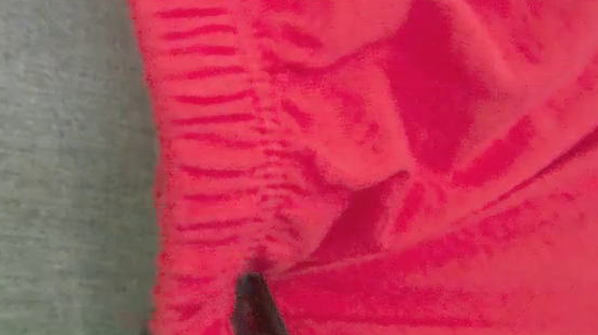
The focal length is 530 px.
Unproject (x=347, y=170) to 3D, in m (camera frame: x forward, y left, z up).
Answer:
(0.096, -0.008, 0.000)

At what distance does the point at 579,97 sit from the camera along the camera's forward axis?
0.12 meters

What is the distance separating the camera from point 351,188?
9.6 centimetres

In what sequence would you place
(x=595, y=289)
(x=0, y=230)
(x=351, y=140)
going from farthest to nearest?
(x=595, y=289) > (x=351, y=140) > (x=0, y=230)

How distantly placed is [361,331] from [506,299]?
1.26 inches

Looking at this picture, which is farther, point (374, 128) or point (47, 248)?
point (374, 128)

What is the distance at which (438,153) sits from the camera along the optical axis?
107 millimetres

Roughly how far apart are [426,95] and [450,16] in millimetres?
15

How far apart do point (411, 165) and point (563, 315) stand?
48 mm

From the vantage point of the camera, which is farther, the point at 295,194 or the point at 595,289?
the point at 595,289

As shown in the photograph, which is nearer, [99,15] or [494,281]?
[99,15]

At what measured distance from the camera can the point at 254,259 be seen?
0.291ft

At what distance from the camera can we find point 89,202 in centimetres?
8.4

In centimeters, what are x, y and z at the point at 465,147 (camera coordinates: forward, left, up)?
(10.8, -3.1, 0.4)

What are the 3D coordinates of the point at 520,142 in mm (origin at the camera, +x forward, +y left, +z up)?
(112, -42, 5)

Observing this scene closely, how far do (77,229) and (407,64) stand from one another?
6.8cm

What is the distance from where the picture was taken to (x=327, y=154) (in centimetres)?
9.6

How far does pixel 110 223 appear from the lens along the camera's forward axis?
0.278 feet

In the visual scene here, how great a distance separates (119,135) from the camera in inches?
3.45

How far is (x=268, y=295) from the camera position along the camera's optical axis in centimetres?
8.5

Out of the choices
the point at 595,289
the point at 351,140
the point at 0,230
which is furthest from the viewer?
the point at 595,289

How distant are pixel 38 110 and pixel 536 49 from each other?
0.10 meters
